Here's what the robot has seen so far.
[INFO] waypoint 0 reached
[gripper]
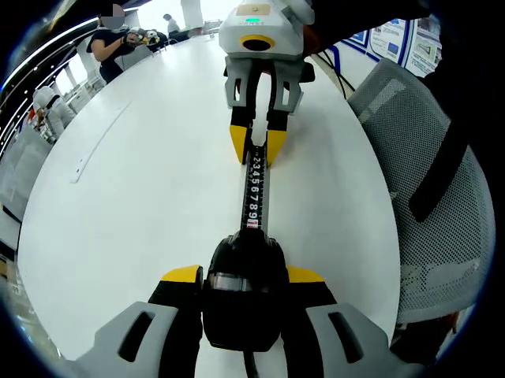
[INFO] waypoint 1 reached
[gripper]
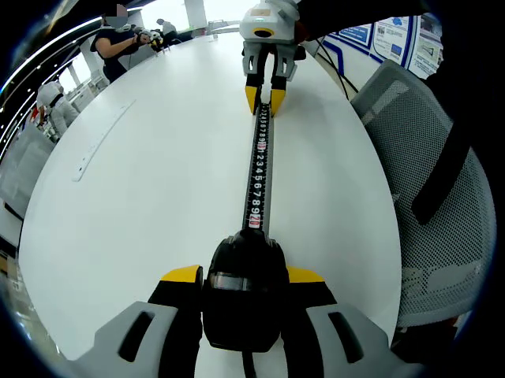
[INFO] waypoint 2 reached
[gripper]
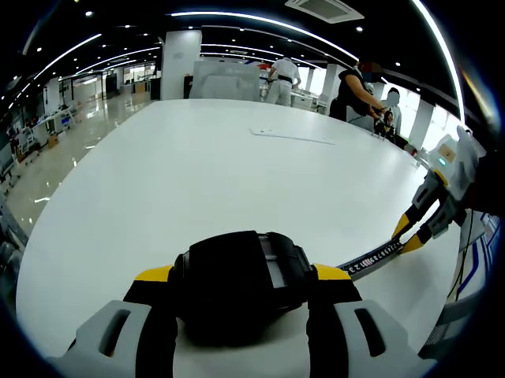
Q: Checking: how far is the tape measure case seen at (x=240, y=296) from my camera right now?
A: From the lens, the tape measure case seen at (x=240, y=296) is about 0.061 meters away.
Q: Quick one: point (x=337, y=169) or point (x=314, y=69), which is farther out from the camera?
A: Of the pair point (x=314, y=69) and point (x=337, y=169), the one farther out is point (x=314, y=69).
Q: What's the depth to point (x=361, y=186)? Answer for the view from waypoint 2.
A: As far as I can tell, point (x=361, y=186) is 0.318 meters from the camera.
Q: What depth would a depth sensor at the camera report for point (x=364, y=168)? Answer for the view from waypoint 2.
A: Along the camera's viewing axis, point (x=364, y=168) is 0.412 meters out.
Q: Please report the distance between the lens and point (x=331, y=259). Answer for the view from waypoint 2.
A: Point (x=331, y=259) lies at roughly 0.172 meters from the camera.
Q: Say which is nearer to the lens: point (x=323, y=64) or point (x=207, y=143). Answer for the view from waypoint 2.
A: Of point (x=323, y=64) and point (x=207, y=143), the one in front from the camera's view is point (x=207, y=143).
